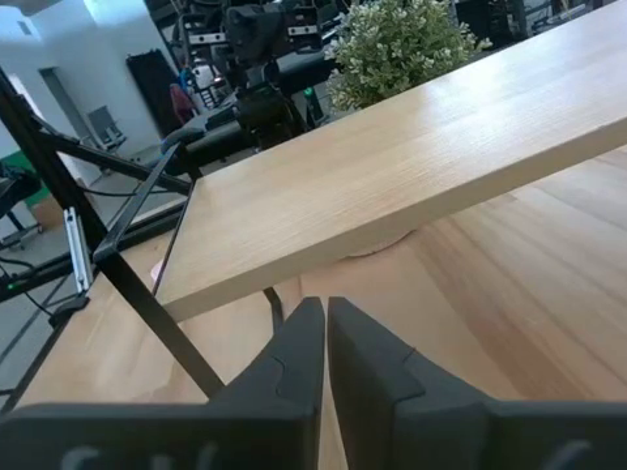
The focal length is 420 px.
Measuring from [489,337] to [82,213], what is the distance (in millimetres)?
695

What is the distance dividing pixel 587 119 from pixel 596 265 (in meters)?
0.171

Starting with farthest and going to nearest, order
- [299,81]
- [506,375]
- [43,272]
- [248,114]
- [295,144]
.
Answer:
1. [299,81]
2. [43,272]
3. [248,114]
4. [295,144]
5. [506,375]

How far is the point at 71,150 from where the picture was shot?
0.685 meters

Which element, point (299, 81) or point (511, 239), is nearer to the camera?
point (511, 239)

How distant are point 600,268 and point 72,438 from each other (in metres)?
0.361

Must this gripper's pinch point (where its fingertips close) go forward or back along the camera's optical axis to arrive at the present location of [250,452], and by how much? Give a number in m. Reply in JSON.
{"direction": "back", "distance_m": 0.074}

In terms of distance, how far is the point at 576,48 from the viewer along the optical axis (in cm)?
28.6

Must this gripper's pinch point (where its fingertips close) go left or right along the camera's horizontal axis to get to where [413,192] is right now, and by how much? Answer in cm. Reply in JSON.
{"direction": "right", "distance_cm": 4.0}

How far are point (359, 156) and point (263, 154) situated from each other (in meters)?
0.119

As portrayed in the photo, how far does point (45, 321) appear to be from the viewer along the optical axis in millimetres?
672

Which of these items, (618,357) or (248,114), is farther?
(248,114)

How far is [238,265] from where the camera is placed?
0.625 feet

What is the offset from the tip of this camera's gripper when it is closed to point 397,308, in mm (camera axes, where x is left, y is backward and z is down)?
(-65, -246, 42)

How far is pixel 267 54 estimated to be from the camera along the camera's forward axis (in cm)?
53.3

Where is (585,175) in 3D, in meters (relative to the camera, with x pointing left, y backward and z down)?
(-0.266, -0.429, -0.058)

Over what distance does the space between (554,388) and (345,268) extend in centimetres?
22.5

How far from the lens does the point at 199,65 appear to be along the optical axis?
519 mm

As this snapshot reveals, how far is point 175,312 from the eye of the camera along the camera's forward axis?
0.183m

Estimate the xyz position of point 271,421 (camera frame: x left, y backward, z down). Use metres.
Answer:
(0.004, -0.035, 0.015)

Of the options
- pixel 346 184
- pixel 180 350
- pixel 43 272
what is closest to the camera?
pixel 180 350

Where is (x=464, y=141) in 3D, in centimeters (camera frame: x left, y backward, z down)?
(-7.6, -22.0, -4.7)

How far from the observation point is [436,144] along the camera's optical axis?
0.753 ft

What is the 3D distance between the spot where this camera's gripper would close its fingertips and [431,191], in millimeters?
97

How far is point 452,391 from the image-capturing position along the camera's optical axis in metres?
0.062

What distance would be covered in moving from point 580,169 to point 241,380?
18.82 inches

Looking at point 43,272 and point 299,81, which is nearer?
point 43,272
